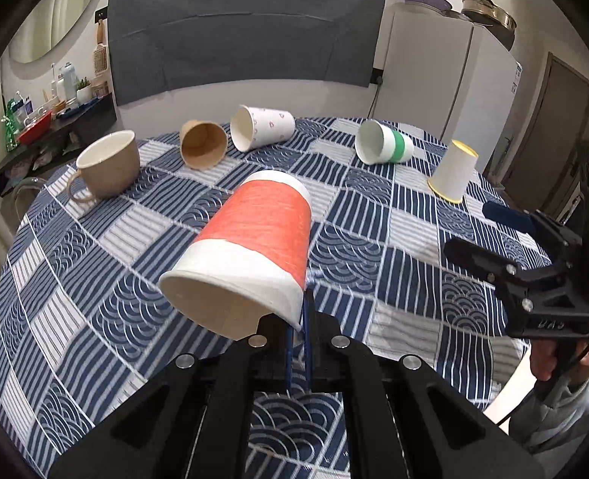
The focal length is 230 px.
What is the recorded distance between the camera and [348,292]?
199 mm

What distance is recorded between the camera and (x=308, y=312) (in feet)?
0.315

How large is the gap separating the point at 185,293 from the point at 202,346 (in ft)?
0.222

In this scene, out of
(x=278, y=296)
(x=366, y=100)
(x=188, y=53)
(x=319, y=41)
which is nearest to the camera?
(x=278, y=296)

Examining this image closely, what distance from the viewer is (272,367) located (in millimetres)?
69

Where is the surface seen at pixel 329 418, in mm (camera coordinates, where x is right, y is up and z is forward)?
(24, -125, 126)

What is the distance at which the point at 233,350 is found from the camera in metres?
0.073

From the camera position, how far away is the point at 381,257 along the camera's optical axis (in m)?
0.229

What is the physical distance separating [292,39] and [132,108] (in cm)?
70.8

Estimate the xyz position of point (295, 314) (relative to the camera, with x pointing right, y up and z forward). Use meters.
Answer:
(0.000, -0.031, 0.094)

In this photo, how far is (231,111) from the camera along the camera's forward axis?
852mm

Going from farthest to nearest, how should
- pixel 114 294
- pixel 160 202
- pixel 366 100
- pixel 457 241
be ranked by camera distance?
1. pixel 366 100
2. pixel 160 202
3. pixel 114 294
4. pixel 457 241

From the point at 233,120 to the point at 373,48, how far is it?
95.1 cm

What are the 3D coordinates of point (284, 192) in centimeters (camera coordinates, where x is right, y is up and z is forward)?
(-0.6, 2.6, 12.9)

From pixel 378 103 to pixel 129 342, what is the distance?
128.9 centimetres

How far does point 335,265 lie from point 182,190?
209 millimetres

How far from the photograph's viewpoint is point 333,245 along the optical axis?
0.766 feet

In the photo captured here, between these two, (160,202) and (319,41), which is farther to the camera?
(319,41)

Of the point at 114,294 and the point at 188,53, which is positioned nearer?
the point at 114,294

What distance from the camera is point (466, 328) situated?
6.90 inches

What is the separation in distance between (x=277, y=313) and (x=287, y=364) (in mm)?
21

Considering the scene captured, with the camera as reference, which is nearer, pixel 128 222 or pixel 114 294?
pixel 114 294

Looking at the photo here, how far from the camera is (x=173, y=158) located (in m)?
0.321
